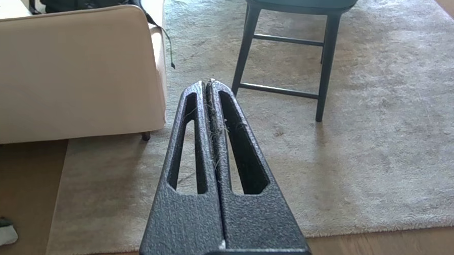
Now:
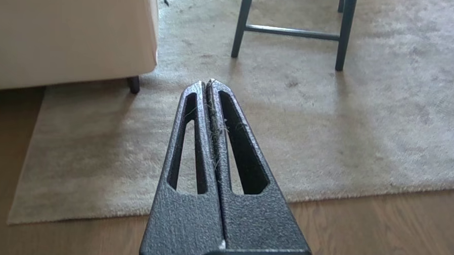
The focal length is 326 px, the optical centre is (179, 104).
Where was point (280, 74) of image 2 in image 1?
[269, 124]
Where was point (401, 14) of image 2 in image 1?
[374, 67]
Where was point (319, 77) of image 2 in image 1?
[301, 127]
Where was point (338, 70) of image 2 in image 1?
[318, 121]
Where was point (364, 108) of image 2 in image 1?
[337, 157]
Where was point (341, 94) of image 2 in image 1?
[319, 143]
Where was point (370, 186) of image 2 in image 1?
[338, 227]
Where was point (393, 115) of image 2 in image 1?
[361, 164]
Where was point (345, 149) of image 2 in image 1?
[320, 194]
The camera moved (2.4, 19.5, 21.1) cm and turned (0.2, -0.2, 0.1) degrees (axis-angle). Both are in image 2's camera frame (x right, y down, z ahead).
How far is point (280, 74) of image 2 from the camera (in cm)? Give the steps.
In image 1: (269, 124)
Lens distortion: small
Corrected for the turn = (269, 124) rotated by (-0.2, 0.2, -0.1) degrees = (270, 125)
Disparity in y = 125 − 74 = 51 px
Pixels from centre = 125 − 104 = 21 px
Depth = (focal length × move down − pixels from centre × move ahead) / disparity = (326 × 19.5 − 21 × 21.1) / 51 = (6357 − 443.1) / 51 = 5913.9 / 51 = 116.0 cm
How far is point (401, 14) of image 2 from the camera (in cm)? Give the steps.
In image 1: (374, 67)
Lens distortion: small
Corrected for the turn = (374, 67) rotated by (-0.2, 0.2, -0.1) degrees = (375, 68)
Disparity in y = 68 − 14 = 54 px
Pixels from centre = 68 − 104 = -36 px
Depth = (focal length × move down − pixels from centre × move ahead) / disparity = (326 × 19.5 − (-36) × 21.1) / 54 = (6357 − (-759.6)) / 54 = 7116.6 / 54 = 131.8 cm
